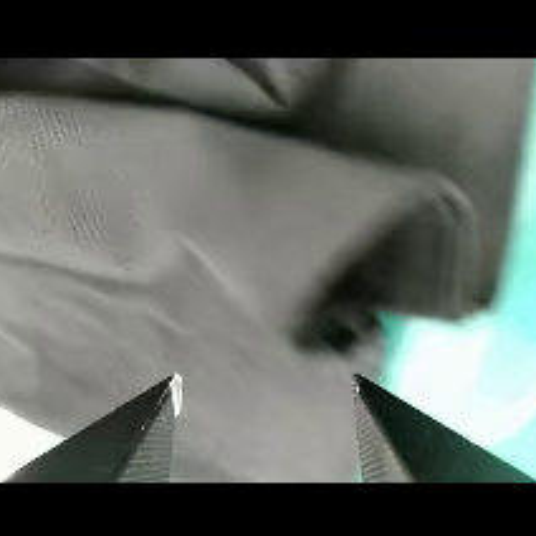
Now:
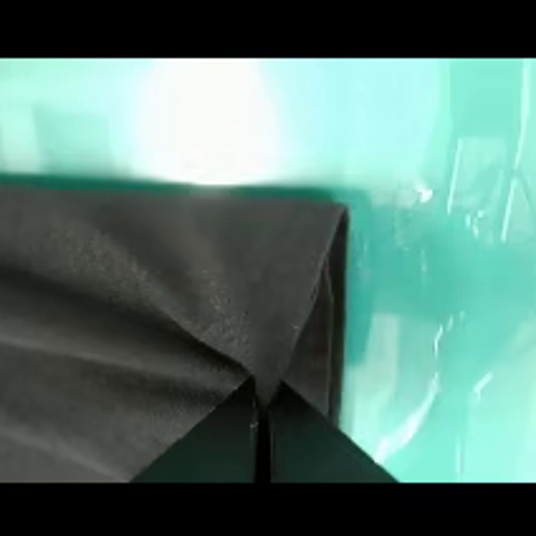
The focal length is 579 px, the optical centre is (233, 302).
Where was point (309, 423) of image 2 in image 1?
on the gripper
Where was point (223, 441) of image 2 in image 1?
on the gripper
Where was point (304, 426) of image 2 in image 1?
on the gripper
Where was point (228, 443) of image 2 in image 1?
on the gripper
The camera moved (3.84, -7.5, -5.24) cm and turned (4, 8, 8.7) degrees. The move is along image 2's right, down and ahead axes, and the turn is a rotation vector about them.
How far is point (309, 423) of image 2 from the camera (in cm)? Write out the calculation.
Match in image 1: it moves with the camera, so can't triangulate
Depth ≈ 13.2 cm
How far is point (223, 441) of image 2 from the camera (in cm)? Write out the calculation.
Match in image 1: it moves with the camera, so can't triangulate
Depth ≈ 12.2 cm
